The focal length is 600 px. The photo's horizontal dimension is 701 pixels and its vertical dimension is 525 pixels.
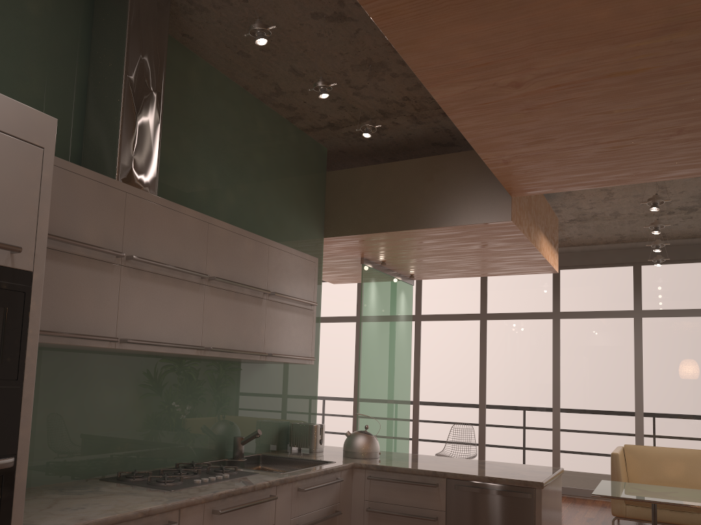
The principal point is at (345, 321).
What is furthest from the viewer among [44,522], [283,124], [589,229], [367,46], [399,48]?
[589,229]

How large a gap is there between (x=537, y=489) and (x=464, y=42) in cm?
237

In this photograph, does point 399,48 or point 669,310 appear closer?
point 399,48

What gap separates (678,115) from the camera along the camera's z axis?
2988 mm

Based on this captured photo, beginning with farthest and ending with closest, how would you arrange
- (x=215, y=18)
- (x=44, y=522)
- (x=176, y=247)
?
(x=215, y=18)
(x=176, y=247)
(x=44, y=522)

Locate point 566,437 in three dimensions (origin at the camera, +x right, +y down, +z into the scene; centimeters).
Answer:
(297, 157, 815)

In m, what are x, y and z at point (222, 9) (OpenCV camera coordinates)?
(-0.67, -1.68, 3.26)

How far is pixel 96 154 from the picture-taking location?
9.45 ft

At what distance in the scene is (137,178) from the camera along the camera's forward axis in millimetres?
2911

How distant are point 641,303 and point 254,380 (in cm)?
586

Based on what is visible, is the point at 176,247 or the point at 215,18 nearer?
the point at 176,247

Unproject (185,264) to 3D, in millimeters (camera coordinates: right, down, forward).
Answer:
(-812, -285, 3061)

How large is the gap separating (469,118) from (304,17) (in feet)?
3.54

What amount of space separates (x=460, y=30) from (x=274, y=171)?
7.61 feet

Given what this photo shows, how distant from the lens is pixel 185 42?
11.8 feet

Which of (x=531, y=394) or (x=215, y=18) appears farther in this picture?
(x=531, y=394)

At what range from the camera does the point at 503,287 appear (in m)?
8.76

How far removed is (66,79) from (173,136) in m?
0.72

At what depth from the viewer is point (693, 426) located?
7485mm

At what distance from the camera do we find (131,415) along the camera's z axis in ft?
10.6

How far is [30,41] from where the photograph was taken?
2.74 m

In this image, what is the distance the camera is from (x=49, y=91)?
282 cm

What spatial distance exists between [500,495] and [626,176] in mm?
2166
